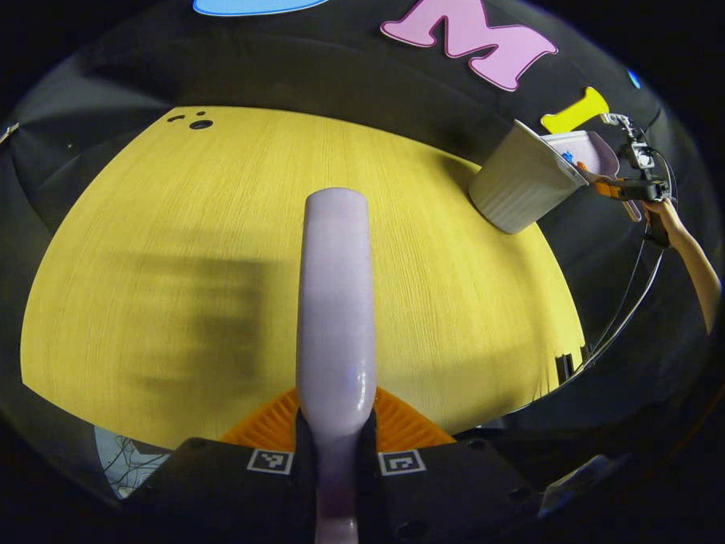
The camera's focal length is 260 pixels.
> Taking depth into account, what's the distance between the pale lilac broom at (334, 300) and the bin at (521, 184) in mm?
Roughly 538 mm.
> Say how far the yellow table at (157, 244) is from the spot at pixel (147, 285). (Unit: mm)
Roughly 67 mm.
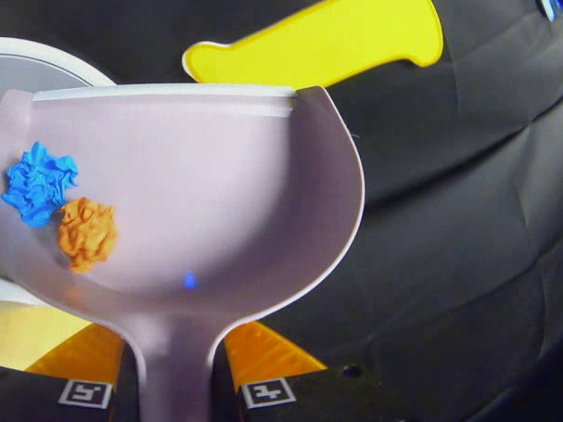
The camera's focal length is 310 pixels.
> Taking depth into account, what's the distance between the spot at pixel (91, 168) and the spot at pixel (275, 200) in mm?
Roughly 108 mm.
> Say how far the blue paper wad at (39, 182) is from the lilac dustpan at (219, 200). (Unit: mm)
Roughly 101 mm.
